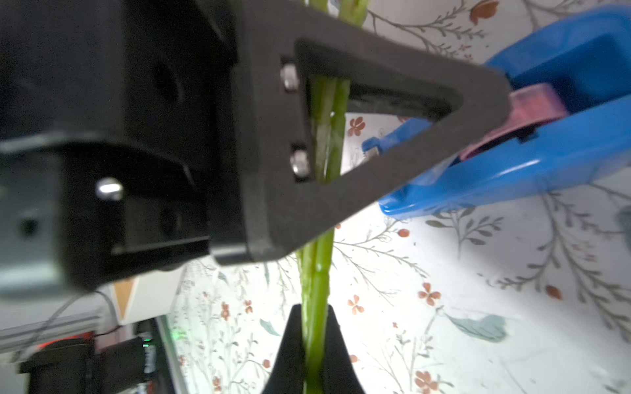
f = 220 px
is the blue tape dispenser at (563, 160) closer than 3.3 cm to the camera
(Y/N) N.
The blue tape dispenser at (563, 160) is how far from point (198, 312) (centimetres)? 37.8
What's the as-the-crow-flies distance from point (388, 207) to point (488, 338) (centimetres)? 8.6
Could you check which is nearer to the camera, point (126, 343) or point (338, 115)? point (338, 115)
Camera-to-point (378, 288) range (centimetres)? 16.3
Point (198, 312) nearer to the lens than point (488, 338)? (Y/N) N.
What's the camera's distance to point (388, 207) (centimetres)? 13.6
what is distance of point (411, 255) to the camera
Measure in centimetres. 15.2
